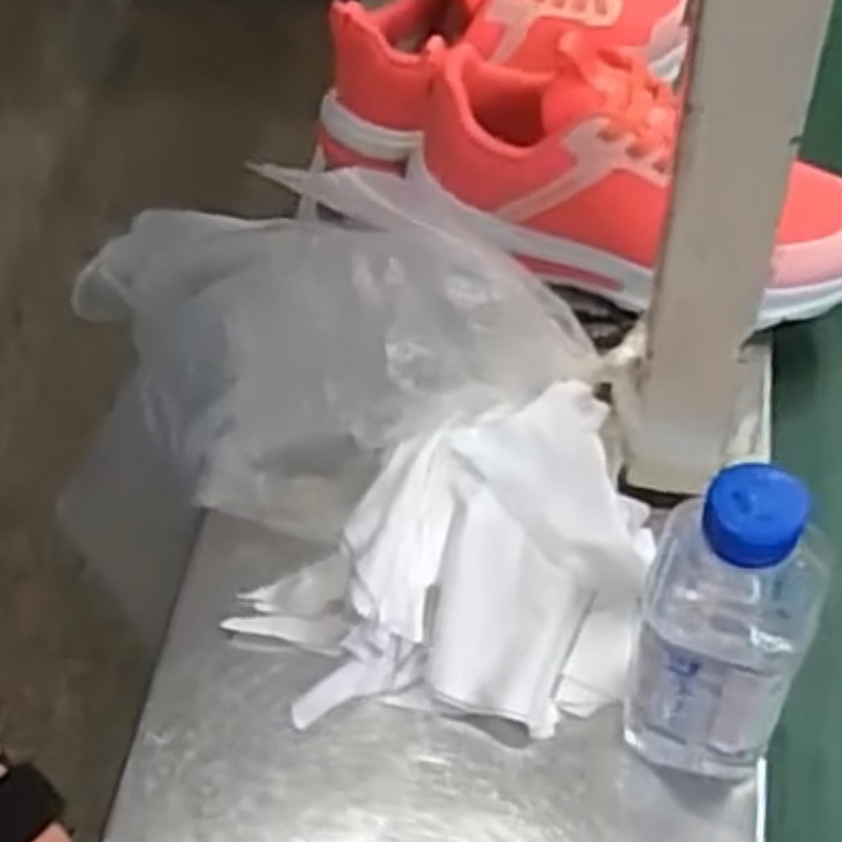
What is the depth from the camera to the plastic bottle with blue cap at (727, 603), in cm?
49.6
